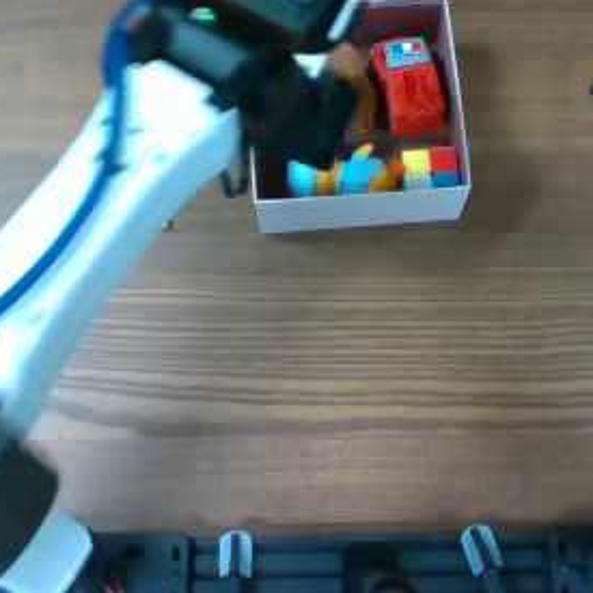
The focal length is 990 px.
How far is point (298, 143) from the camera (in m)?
0.68
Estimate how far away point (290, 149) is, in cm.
67.5
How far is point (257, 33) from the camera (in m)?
0.50
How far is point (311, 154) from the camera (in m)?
0.67
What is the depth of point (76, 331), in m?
0.46
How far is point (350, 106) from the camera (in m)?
0.70
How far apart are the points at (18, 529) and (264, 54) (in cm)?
25.5
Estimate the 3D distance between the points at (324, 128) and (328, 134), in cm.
0.5
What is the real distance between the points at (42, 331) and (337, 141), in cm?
31.3
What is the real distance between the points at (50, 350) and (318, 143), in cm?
28.5
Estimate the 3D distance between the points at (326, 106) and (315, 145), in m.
0.03
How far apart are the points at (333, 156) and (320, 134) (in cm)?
2.6
